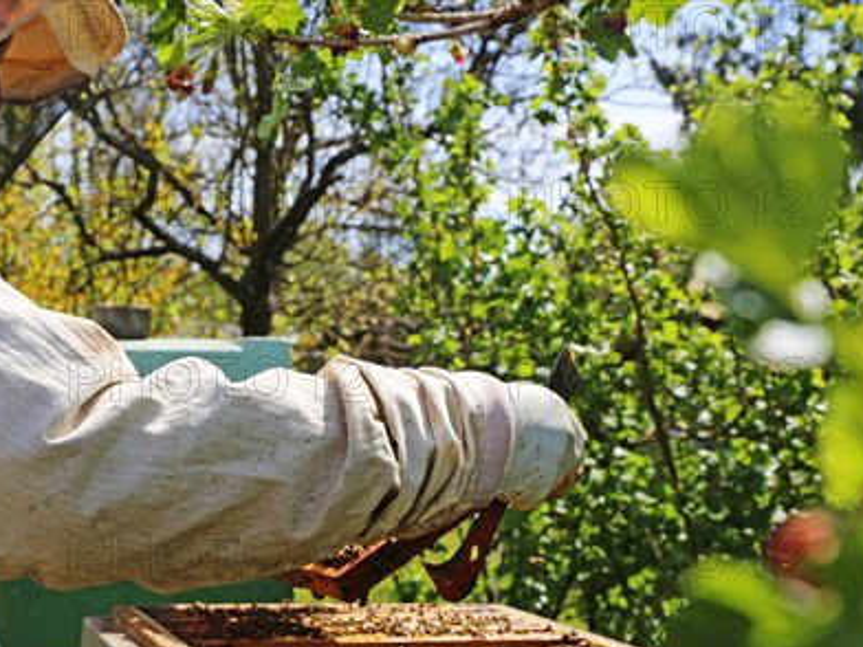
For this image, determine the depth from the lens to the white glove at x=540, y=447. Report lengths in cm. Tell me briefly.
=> Approximately 181 centimetres.
